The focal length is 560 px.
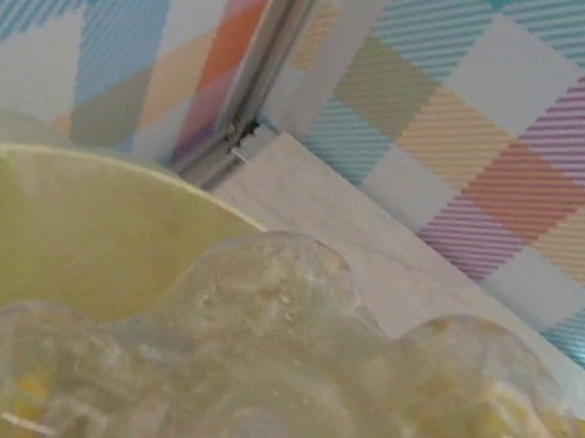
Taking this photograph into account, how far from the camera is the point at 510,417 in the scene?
0.078m

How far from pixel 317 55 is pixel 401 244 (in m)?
0.231

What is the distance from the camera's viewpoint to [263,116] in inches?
27.18

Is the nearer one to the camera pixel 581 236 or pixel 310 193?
pixel 581 236

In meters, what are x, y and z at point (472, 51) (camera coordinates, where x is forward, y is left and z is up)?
(0.523, -0.163, 0.154)

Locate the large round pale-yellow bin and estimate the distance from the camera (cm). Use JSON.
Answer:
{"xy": [71, 238], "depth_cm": 21.6}

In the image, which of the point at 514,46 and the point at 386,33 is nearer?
the point at 514,46

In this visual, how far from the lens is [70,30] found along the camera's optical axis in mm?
308

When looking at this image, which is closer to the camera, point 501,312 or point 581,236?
point 581,236

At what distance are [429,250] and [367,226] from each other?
0.080 meters

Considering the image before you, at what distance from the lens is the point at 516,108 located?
0.534 meters

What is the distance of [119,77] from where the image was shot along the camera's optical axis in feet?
1.298

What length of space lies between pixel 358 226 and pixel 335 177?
0.223 ft

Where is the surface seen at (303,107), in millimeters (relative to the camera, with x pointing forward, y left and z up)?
(654, -11, 131)

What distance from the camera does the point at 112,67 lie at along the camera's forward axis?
1.239 feet

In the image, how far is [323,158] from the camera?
2.236 ft

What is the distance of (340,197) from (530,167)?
19.9 centimetres

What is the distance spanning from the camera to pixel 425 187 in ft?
2.079
